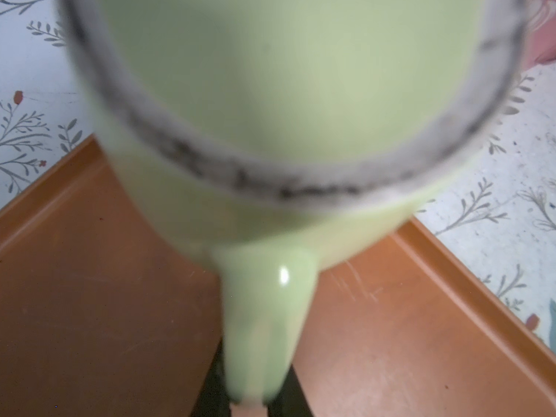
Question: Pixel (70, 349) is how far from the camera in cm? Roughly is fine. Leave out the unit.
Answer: 11

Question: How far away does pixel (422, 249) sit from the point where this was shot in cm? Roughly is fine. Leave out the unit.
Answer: 13

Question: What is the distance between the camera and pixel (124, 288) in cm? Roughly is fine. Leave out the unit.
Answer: 11

